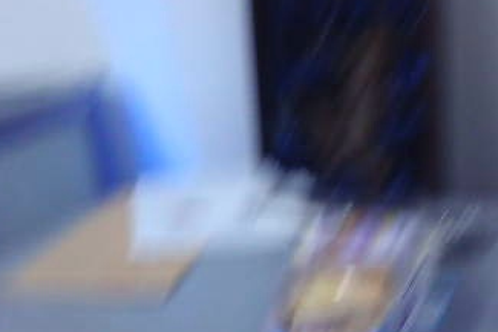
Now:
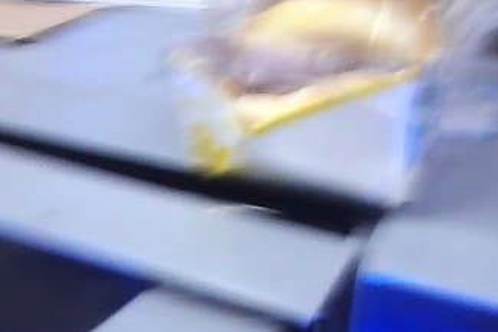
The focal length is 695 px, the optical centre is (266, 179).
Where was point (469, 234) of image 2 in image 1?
out of view
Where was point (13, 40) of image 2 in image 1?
[162, 290]
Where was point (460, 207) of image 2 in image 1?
out of view
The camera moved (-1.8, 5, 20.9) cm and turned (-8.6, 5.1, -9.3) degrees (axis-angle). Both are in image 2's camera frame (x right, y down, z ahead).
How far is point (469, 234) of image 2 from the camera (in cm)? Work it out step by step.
In image 1: out of view, so can't triangulate
Depth by eye ≈ 18.0 cm
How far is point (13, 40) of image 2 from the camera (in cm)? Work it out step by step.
In image 1: (162, 290)
Lens distortion: small
Corrected for the turn = (162, 290) rotated by (8.6, -5.1, 9.3) degrees = (91, 163)
Disparity in y = 163 - 40 = 123 px
Pixels from centre = 163 - 179 = -16 px
Depth = (focal length · move down - pixels from centre · move ahead) / disparity = (695 · 5 - (-16) · 20.9) / 123 = (3475 - (-334.4)) / 123 = 3809.4 / 123 = 31.0 cm
